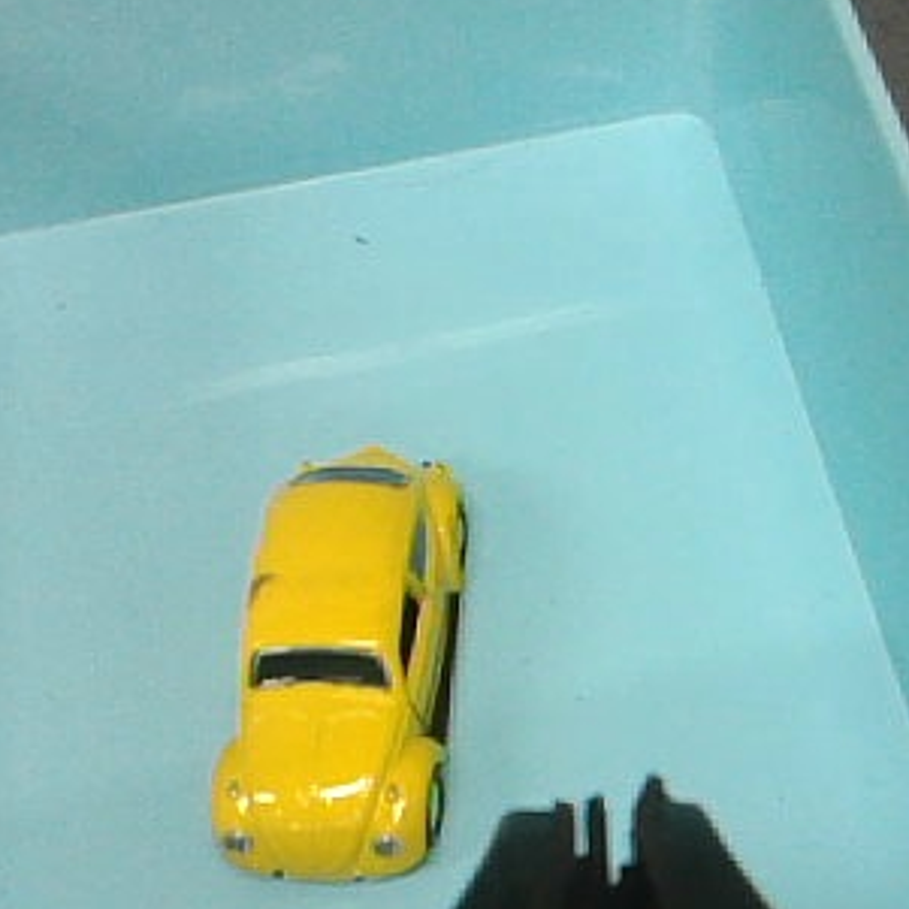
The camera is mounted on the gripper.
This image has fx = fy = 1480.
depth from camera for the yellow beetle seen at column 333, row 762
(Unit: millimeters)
307 mm
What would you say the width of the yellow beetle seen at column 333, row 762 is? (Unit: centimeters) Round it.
5 cm
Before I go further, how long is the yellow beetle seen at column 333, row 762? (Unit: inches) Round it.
4 in
